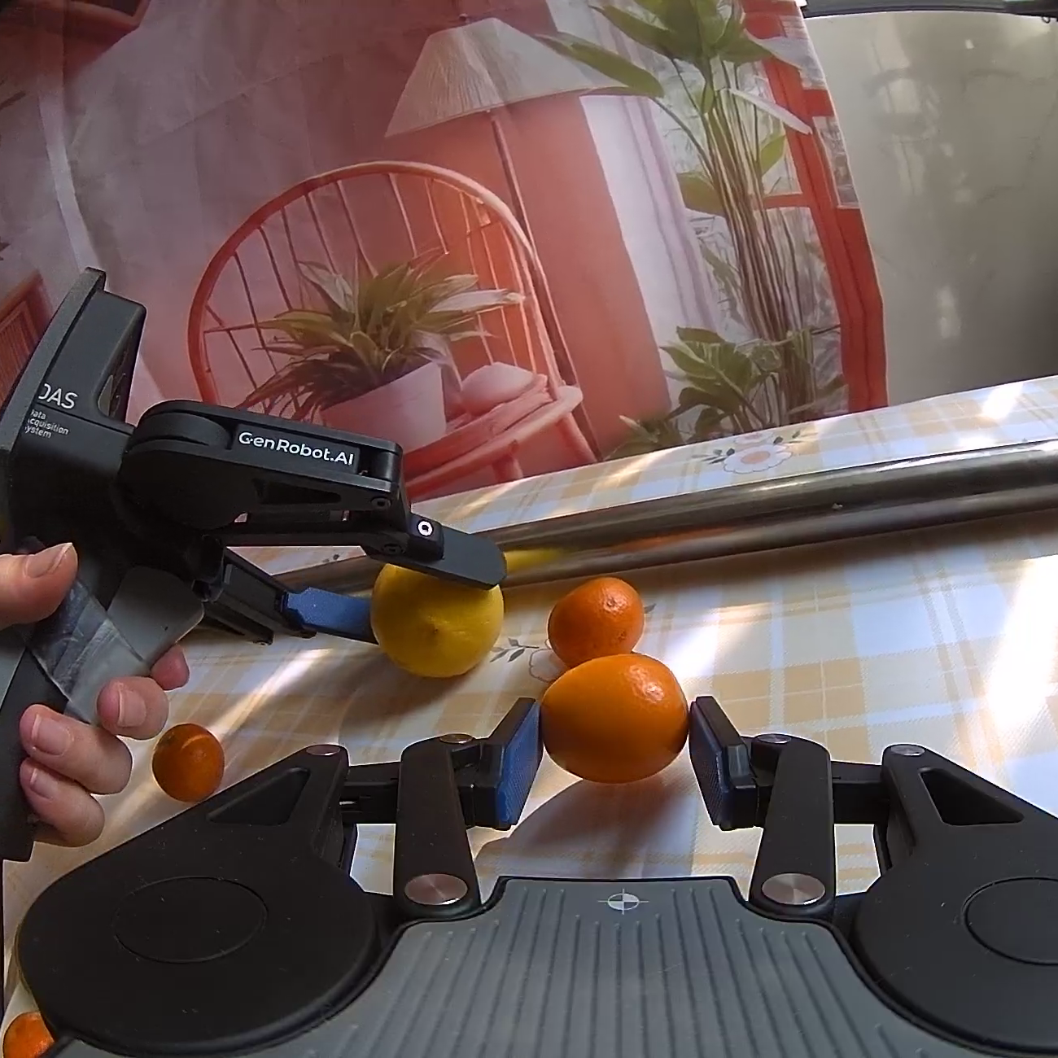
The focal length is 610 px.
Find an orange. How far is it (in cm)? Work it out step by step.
Location: (614, 718)
Edge pixels: (607, 656), (621, 782)
Size in the image = √((621 - 607)² + (782 - 656)²) = 127 px
Physical size ≈ 3.0 cm
Distance from the camera = focal length · physical size / size in the image = 610 · 3.0 / 127 = 14.4 cm
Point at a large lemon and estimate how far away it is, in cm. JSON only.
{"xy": [438, 630], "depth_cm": 21.7}
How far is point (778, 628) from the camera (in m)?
0.209
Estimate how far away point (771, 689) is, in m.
0.186
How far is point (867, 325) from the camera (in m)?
0.803
